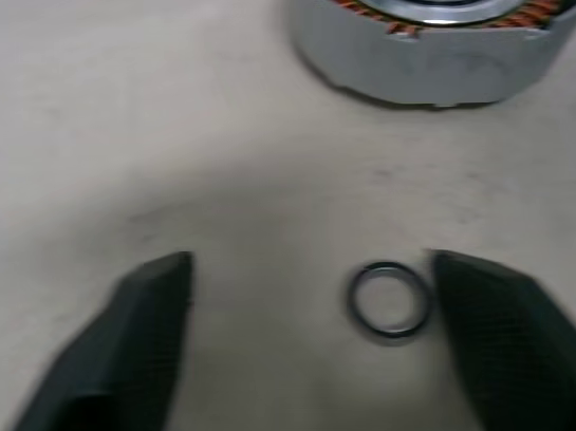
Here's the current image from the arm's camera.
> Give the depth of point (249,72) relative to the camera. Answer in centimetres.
14.8cm
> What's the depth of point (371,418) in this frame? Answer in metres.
0.086m
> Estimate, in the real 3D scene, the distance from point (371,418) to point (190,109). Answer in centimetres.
10.6cm
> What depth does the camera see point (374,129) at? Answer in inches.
5.2in
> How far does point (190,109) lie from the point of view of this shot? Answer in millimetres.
138mm
